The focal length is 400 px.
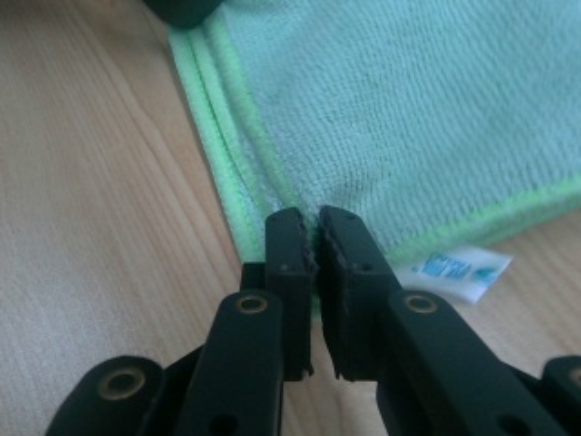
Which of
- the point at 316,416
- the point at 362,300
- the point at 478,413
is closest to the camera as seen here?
the point at 478,413

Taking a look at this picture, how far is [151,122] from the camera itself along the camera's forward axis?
0.462ft

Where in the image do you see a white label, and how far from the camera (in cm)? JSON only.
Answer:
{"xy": [460, 269], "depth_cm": 10.1}

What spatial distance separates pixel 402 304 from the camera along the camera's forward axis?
0.227 ft

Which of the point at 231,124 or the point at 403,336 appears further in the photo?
the point at 231,124

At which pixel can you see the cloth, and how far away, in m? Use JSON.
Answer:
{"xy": [436, 117], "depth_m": 0.119}

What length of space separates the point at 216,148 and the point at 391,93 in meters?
0.057

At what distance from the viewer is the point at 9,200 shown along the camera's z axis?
0.129 m

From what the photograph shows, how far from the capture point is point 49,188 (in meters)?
0.131

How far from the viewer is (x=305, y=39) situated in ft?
0.437

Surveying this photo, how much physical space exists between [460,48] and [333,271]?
92mm

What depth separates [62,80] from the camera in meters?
0.149

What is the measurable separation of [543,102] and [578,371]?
87 millimetres

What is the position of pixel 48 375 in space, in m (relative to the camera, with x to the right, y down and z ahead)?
(-0.068, 0.044, 0.108)

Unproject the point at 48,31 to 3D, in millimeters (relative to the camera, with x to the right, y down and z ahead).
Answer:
(-101, -77, 159)

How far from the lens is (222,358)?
56 millimetres

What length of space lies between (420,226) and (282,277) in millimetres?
45

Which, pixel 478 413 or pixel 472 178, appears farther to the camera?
pixel 472 178

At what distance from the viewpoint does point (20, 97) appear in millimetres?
145
